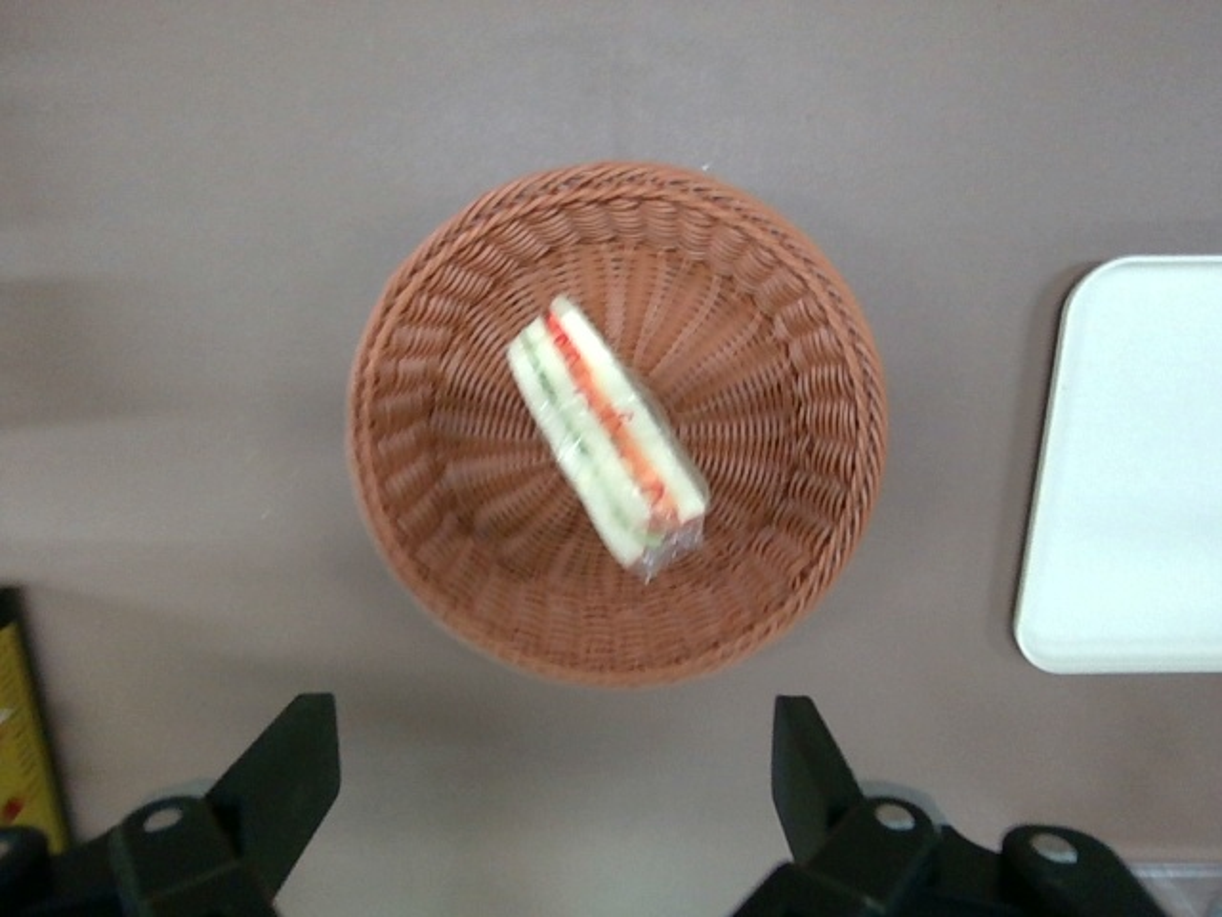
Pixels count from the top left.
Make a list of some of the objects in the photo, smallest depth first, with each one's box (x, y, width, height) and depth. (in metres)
wrapped sandwich: [508, 296, 200, 283], 0.341 m
brown wicker basket: [349, 162, 537, 524], 0.430 m
white plastic tray: [1016, 256, 206, 416], 0.477 m

